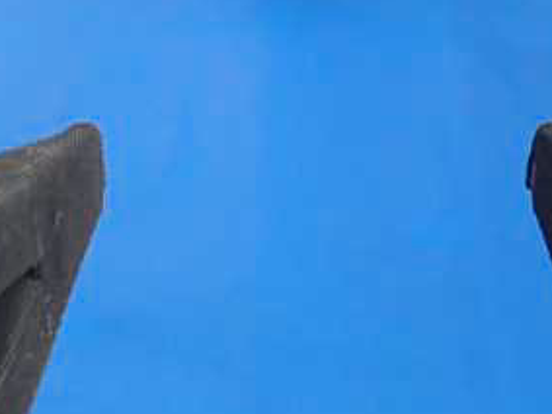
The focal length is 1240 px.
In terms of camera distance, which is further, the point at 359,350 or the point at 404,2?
the point at 404,2

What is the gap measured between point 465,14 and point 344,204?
134 millimetres

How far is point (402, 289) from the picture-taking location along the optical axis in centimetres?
48.7

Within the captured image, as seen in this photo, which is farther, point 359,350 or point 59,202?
point 359,350

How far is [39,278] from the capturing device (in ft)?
0.48

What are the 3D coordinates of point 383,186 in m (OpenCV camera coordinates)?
(0.045, -0.009, 0.521)

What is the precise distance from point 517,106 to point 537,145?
0.40 metres

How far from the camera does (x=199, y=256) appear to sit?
49.7cm

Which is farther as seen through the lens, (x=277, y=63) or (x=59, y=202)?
(x=277, y=63)

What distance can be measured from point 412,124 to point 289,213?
7.5 cm

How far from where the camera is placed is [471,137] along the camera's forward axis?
0.54 m

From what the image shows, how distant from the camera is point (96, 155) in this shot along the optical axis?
0.17m

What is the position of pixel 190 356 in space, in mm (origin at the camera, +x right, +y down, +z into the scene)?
(-32, 55, 467)

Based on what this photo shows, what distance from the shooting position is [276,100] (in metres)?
0.55

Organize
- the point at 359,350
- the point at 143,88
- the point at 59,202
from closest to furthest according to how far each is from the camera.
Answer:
the point at 59,202, the point at 359,350, the point at 143,88

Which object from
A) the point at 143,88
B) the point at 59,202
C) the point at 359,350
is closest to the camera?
the point at 59,202

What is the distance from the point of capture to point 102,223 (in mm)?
508

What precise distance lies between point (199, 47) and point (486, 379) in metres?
0.21

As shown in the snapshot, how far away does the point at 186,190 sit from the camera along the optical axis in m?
0.52

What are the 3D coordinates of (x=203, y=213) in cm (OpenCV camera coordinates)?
(-3.0, 0.3, 51.2)

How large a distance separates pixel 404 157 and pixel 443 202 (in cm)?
2.9

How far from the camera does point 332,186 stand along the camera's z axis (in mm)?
521

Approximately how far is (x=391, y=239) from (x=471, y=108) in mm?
84
